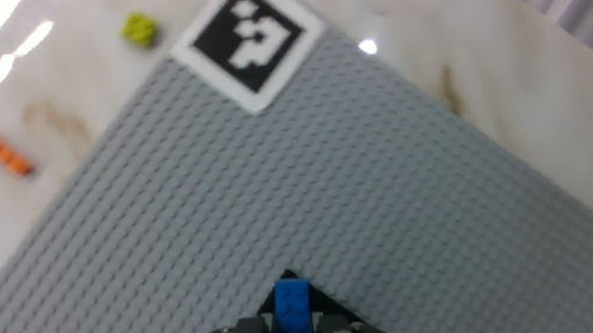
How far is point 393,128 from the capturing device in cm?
32.5

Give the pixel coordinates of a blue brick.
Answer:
(292,306)

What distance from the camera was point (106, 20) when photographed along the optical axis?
31.8 centimetres

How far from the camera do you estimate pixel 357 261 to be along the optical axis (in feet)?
1.045

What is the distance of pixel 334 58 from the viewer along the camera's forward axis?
12.88 inches

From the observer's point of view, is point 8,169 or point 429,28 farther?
point 429,28

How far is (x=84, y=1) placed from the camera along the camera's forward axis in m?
0.318

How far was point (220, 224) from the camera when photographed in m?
0.313

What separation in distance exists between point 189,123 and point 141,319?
0.116m

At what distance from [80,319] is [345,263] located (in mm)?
155

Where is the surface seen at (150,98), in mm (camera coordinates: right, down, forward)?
(-85, -40, 315)

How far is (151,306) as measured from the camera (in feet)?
1.002

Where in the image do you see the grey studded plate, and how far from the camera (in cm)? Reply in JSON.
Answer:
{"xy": [393, 206], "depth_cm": 32.3}

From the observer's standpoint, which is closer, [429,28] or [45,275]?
[45,275]

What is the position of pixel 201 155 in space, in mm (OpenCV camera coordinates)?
(-56, -7, 316)

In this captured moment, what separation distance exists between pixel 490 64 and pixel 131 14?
219 mm

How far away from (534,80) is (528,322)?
15.0 centimetres

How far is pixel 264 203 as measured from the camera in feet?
1.038
